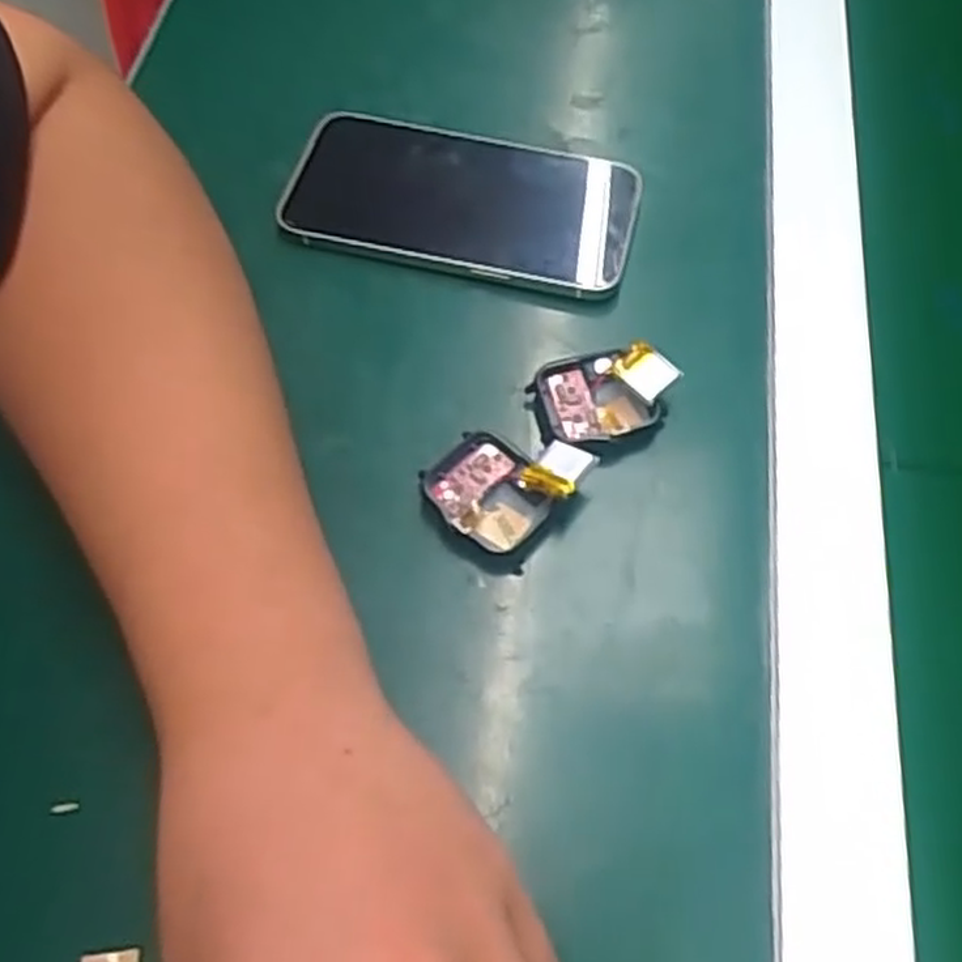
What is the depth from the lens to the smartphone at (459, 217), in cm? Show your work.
Edges: (295, 168), (633, 238)
Real size across the line of sight: about 14.7 cm
Size in pixels = sqrt((633 - 295)^2 + (238 - 168)^2) = 345 px
Focal length: about 950 px
Depth = focal length * real size / size in pixels = 950 * 14.7 / 345 = 40.5 cm
